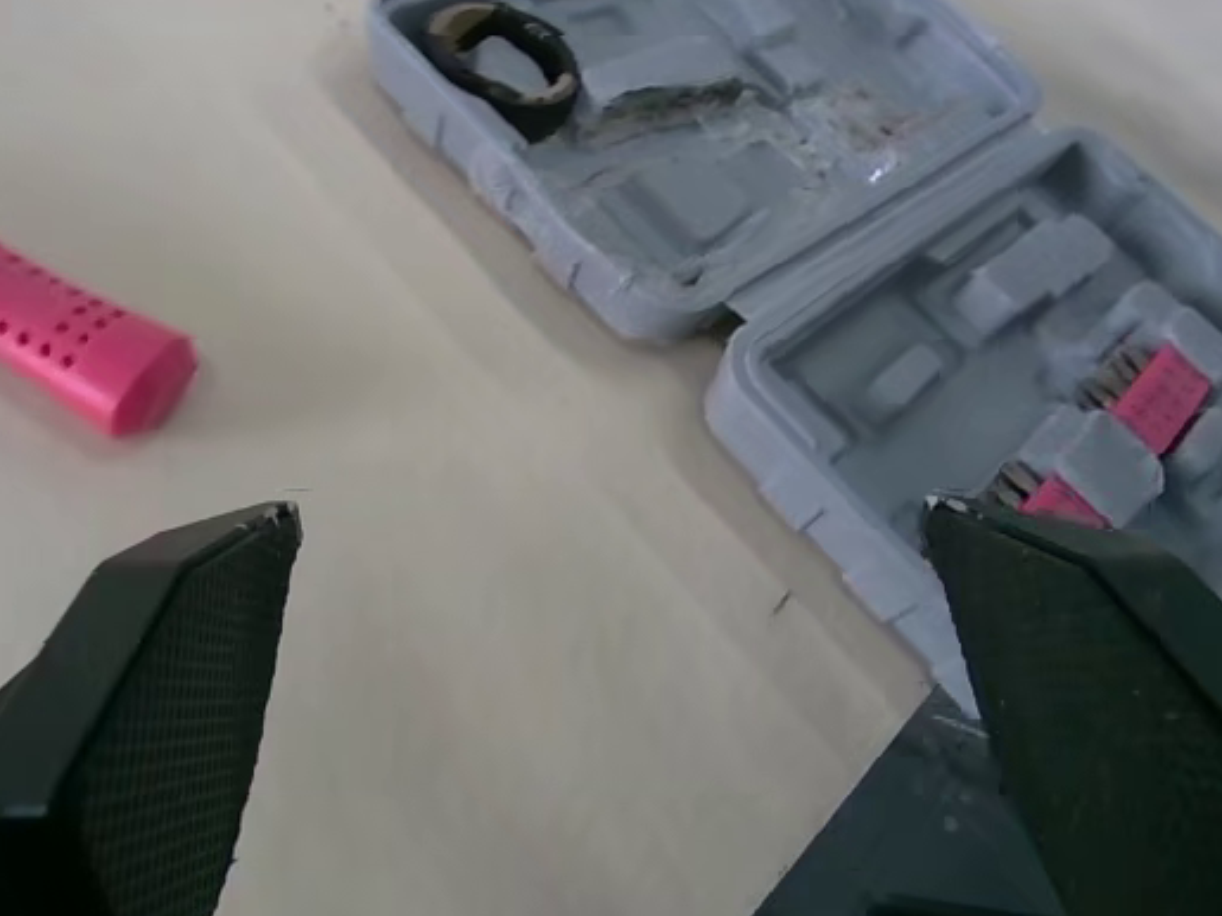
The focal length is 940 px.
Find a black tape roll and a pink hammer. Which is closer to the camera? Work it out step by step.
Black tape roll: pixel (452, 36), depth ≈ 24.0 cm
Pink hammer: pixel (112, 364), depth ≈ 16.6 cm
Comparison: 16.6 < 24.0
Answer: pink hammer
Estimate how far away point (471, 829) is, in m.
0.155
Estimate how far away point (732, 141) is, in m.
0.265
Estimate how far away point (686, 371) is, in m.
0.220
